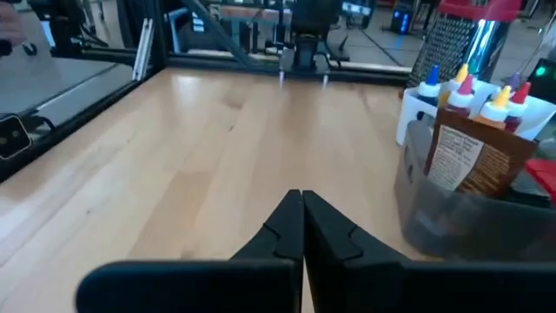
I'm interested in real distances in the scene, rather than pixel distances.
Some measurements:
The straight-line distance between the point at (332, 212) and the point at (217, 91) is 21.5 in.
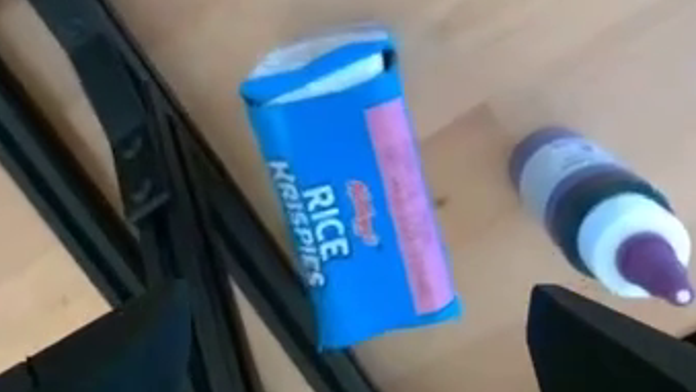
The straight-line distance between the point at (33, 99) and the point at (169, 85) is 2.4 in.
